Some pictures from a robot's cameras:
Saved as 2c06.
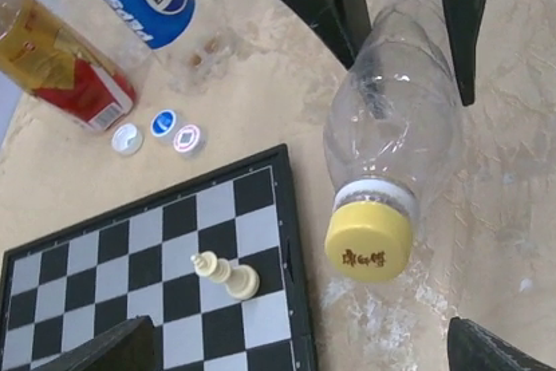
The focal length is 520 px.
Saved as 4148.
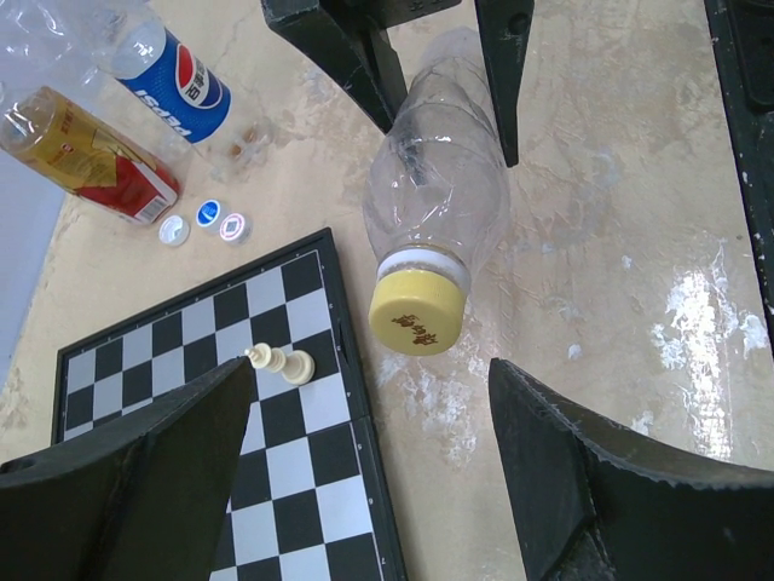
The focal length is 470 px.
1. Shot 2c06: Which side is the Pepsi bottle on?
left
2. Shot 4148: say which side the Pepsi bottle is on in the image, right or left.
left
